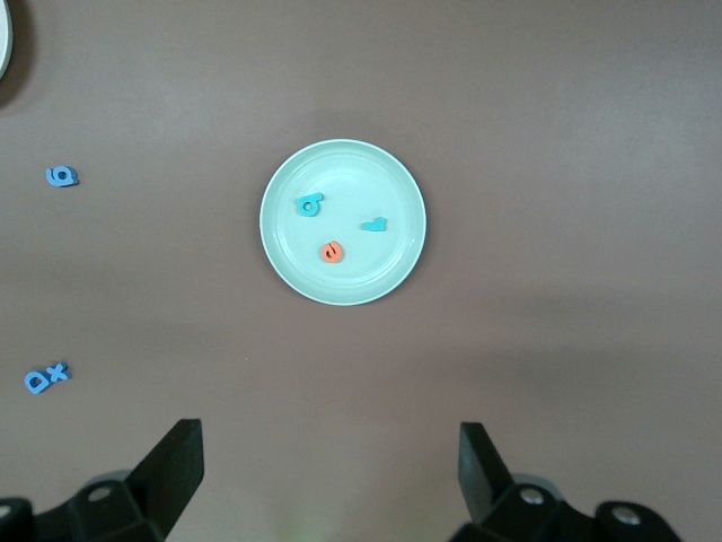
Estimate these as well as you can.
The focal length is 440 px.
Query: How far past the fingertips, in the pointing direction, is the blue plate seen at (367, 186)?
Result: 383 mm
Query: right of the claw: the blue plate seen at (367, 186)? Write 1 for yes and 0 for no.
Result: 1
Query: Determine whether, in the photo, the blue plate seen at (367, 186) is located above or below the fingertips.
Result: above
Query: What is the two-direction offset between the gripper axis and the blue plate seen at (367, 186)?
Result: 18 mm right and 120 mm up
